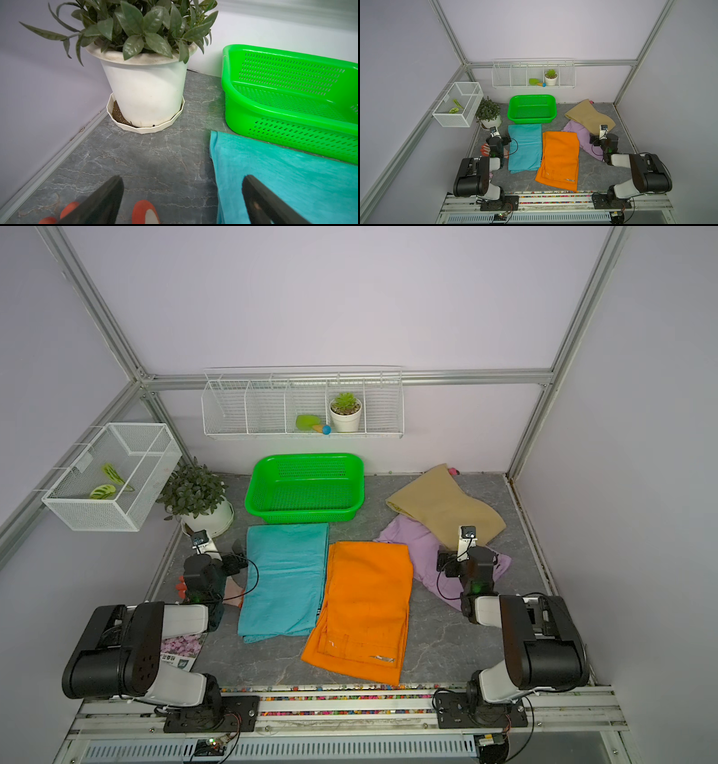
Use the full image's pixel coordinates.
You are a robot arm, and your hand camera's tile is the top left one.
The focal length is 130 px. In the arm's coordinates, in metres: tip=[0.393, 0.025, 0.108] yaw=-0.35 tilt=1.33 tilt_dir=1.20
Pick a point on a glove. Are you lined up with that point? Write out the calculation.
Glove: pixel (145, 211)
Spot straight below the gripper: (173, 215)
Gap right in the image ≈ -0.035 m
Gap up in the image ≈ 0.001 m
Image right, in the arm's axes = (cos(yaw), sin(yaw)) = (cos(-0.35), sin(-0.35)) = (0.939, -0.343)
Image up, in the arm's axes = (-sin(yaw), cos(yaw)) = (0.343, 0.939)
Move = gap right · image right + gap up · image up = -0.035 · (0.939, -0.343) + 0.001 · (0.343, 0.939) = (-0.033, 0.013) m
New position = tip + move = (0.393, 0.025) + (-0.033, 0.013) = (0.360, 0.038) m
Distance to move = √((-0.033)² + 0.013²) = 0.035 m
Lined up (within 0.02 m)? 0.035 ≥ 0.02, so no
